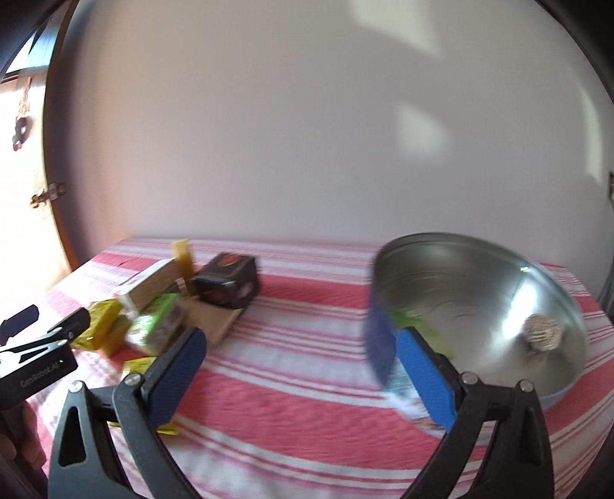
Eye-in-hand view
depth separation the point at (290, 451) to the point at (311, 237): 29.6 centimetres
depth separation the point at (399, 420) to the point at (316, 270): 20.6 centimetres
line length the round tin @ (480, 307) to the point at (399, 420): 19.5 centimetres
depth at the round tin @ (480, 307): 23.0 centimetres
